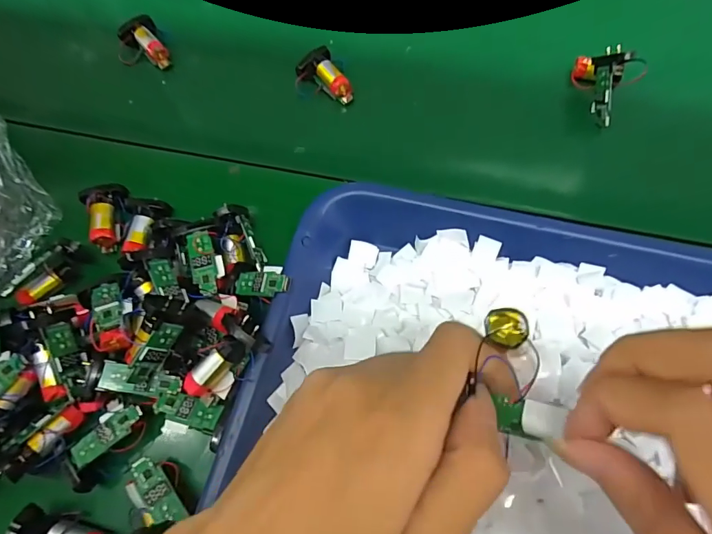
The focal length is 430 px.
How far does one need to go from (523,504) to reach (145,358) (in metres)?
0.218

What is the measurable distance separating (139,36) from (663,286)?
453mm

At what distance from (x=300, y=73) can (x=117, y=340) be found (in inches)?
9.83

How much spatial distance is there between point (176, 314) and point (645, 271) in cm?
28.5

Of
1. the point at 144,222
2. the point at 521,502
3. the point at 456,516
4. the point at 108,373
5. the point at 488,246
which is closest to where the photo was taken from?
the point at 456,516

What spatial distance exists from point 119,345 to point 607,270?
0.992 ft

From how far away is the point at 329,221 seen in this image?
0.285m

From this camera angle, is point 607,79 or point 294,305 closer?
point 294,305

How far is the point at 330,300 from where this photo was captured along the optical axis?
11.08 inches

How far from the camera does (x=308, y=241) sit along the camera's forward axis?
0.278 m

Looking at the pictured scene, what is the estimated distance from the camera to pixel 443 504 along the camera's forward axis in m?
0.132

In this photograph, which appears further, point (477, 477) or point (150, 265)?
point (150, 265)

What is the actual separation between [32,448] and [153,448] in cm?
6.2

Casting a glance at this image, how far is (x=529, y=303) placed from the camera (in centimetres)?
27.0

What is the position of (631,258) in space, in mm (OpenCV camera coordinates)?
(172, -5, 261)

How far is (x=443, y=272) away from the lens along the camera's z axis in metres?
0.284

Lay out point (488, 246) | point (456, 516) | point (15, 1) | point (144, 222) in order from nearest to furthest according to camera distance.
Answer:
point (456, 516)
point (488, 246)
point (144, 222)
point (15, 1)

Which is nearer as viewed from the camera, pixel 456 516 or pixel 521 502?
pixel 456 516

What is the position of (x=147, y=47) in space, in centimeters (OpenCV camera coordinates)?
(-18.0, -18.9, 37.7)

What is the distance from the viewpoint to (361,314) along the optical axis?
10.84 inches

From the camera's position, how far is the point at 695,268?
0.254 metres

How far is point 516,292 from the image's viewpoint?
27.3 cm

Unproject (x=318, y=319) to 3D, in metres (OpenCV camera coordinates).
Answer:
(-0.023, 0.034, 0.274)
